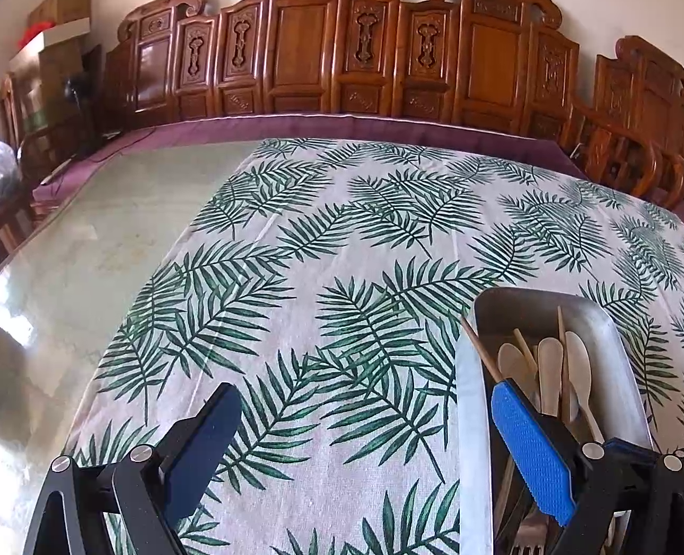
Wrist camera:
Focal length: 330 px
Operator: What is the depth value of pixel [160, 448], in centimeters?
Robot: Approximately 7.1 centimeters
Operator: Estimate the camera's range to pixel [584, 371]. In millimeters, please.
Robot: Approximately 195 millimeters
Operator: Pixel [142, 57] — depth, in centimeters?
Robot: Approximately 103.7 centimeters
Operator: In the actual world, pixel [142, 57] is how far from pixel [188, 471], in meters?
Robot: Approximately 1.698 meters
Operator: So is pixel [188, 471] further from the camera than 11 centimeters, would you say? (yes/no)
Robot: No
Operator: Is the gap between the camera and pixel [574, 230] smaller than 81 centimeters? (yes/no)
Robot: Yes
